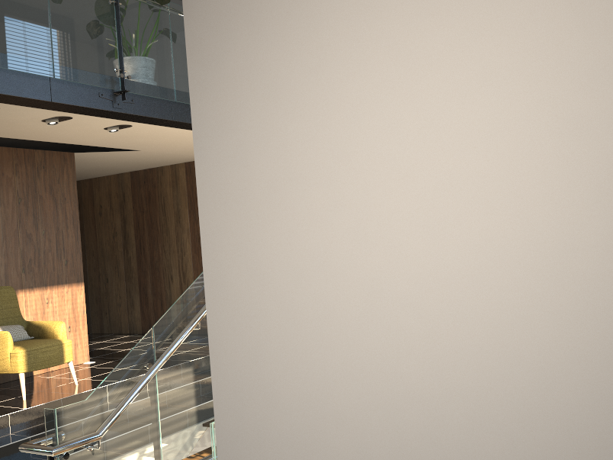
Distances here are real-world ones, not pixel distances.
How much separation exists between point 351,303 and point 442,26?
235mm

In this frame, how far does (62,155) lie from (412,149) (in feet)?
28.4

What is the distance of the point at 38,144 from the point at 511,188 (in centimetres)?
1015

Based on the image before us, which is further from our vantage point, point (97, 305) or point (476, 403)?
point (97, 305)

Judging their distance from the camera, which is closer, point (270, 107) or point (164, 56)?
point (270, 107)

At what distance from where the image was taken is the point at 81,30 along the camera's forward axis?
236 inches

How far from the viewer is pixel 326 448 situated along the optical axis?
587 mm

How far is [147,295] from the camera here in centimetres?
1109

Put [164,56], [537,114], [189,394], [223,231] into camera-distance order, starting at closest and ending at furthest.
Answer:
1. [537,114]
2. [223,231]
3. [189,394]
4. [164,56]

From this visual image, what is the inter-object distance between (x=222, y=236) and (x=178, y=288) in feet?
33.9

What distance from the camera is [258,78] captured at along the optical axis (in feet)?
2.01

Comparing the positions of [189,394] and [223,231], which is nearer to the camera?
[223,231]

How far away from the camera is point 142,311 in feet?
36.6

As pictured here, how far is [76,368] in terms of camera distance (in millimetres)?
8214

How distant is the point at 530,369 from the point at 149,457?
4063 millimetres

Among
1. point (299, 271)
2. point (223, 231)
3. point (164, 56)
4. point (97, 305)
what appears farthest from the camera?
point (97, 305)

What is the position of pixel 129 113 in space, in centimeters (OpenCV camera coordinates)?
(-170, -112, 649)

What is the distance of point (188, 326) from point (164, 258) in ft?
21.7

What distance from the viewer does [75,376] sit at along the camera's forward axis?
23.5ft

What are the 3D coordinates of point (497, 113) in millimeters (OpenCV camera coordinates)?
(142, -86, 500)

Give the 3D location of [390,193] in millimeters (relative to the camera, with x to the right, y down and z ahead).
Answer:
(68, -30, 548)

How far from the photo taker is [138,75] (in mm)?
6543

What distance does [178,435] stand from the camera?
4396mm
